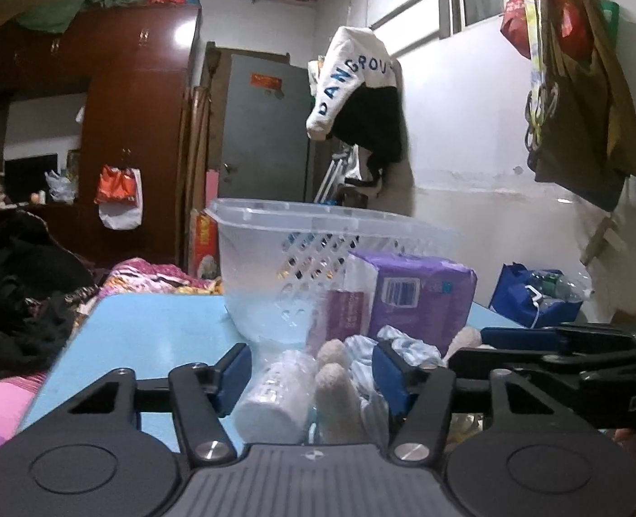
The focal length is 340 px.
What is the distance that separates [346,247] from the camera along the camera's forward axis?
31.7 cm

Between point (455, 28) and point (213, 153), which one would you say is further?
point (213, 153)

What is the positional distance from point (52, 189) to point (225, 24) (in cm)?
212.2

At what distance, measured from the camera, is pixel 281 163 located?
2.809 meters

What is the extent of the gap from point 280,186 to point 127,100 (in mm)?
1477

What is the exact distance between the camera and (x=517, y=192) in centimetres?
91.6

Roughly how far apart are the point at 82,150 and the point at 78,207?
1.399 ft

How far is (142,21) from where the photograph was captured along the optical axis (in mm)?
1853

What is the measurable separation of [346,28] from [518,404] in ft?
5.393

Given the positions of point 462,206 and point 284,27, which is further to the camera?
point 284,27

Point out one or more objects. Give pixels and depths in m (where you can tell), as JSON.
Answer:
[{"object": "white wrapped roll", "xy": [273, 398]}, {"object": "blue worktop", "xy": [148, 333], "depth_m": 0.309}, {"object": "cream plush toy", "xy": [334, 387], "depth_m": 0.153}]

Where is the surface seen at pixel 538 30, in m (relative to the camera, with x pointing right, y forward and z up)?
(0.485, 0.494, 0.507)

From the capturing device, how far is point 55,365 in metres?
0.215

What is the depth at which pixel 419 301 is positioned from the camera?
28.6 centimetres

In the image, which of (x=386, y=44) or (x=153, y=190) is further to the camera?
(x=153, y=190)

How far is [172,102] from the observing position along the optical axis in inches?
83.31

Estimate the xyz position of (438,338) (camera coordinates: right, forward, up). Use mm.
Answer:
(116, 305, -75)

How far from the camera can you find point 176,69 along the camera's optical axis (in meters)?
2.059
